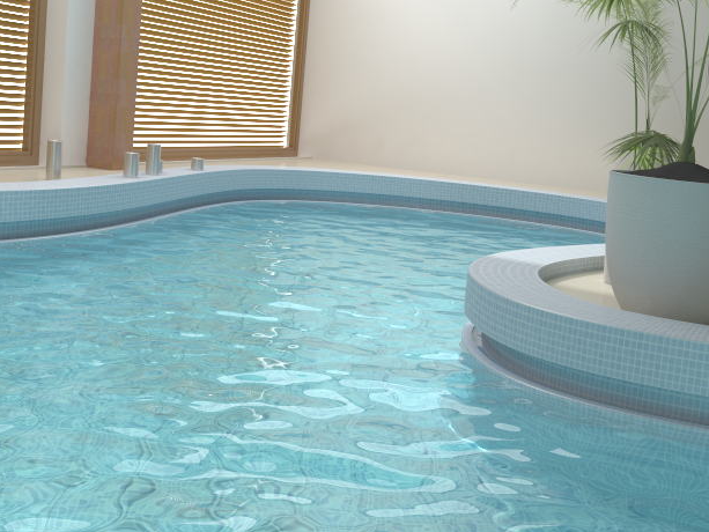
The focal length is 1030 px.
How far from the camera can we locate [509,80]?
1309cm

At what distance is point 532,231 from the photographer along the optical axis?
9952 millimetres

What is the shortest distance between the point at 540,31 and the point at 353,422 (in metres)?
10.2

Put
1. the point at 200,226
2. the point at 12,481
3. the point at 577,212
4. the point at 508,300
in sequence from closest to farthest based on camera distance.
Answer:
the point at 12,481 → the point at 508,300 → the point at 200,226 → the point at 577,212

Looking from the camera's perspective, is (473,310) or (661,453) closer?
(661,453)

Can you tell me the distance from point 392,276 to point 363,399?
2814 millimetres

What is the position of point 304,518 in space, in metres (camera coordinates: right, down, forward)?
(-0.13, 0.67, 2.76)

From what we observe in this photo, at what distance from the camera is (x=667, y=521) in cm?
292

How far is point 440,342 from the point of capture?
4.91 meters

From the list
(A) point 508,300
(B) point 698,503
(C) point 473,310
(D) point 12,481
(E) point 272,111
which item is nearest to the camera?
(D) point 12,481

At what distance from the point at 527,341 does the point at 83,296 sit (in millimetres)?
2339

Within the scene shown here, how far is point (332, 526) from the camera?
8.93ft

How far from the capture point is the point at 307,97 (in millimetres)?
14216

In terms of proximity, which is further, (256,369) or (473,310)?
(473,310)

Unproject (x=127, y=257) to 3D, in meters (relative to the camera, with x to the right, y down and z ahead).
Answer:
(-1.42, -0.06, 6.55)

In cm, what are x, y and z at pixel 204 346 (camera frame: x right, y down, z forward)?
(-64, 34, 448)

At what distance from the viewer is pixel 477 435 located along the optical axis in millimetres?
3558

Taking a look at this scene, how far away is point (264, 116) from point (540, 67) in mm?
3750

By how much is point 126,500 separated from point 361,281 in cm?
369

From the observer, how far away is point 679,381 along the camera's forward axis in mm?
3831

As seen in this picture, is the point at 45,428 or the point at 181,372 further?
the point at 181,372

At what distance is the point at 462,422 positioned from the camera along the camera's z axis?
3.69 meters

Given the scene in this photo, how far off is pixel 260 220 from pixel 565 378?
515 centimetres
